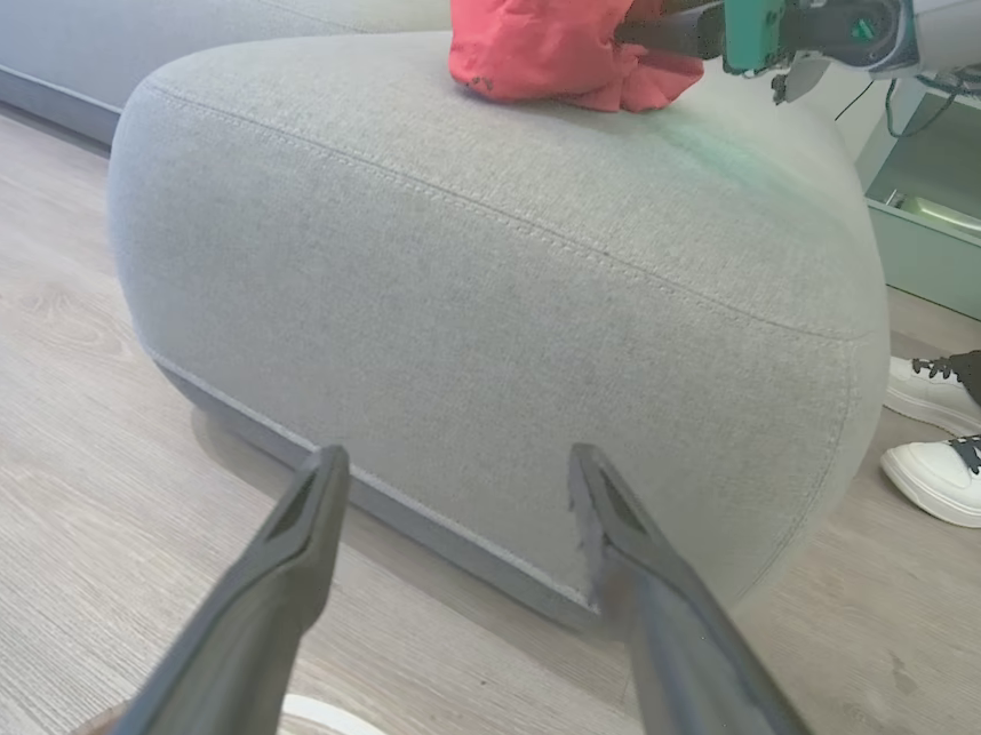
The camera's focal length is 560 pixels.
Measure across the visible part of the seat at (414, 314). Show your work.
Actual span ≈ 53.4 cm
Opposite edges: (116, 268), (885, 389)
Apparent span = sqrt((885 - 116)^2 + (389 - 268)^2) = 778 px
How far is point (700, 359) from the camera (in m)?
0.283
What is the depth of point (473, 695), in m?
0.435
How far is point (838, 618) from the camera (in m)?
0.570
